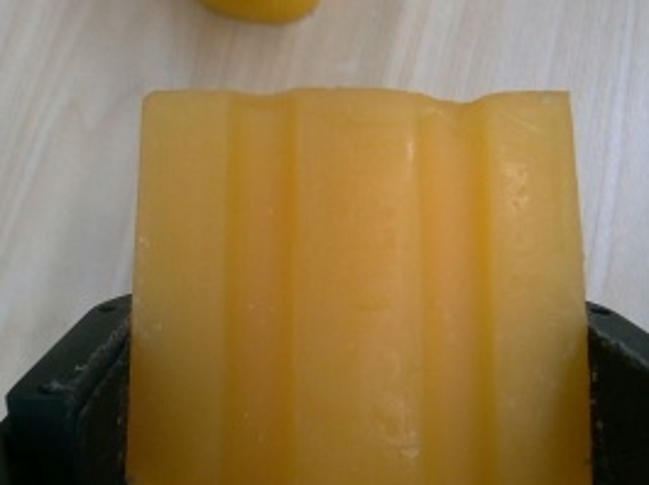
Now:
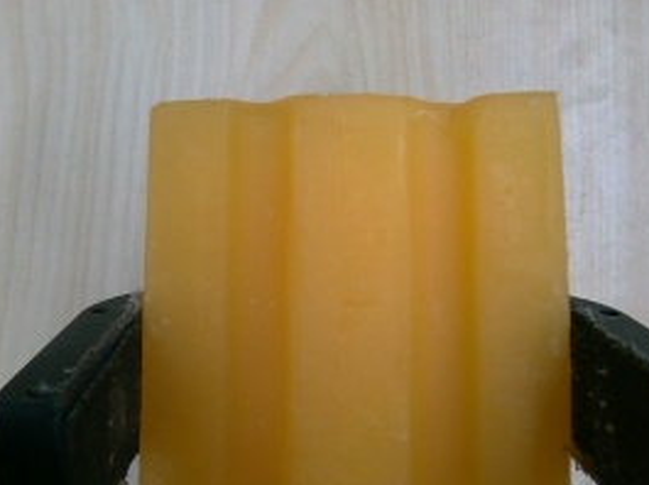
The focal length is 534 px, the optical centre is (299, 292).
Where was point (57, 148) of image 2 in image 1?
out of view
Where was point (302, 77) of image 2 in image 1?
out of view
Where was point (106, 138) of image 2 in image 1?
out of view
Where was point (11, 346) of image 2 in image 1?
out of view
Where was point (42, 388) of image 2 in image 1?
on the gripper
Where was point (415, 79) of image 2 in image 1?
out of view
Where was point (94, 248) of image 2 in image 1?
out of view
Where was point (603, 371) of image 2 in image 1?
on the gripper
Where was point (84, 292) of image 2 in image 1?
out of view
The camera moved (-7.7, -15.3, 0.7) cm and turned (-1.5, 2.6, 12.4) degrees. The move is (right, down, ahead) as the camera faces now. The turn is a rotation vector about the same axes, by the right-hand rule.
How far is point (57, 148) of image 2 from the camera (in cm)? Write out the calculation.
Match in image 1: out of view, so can't triangulate
Depth ≈ 18.7 cm
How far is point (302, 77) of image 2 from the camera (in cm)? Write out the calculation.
Match in image 1: out of view, so can't triangulate
Depth ≈ 18.1 cm
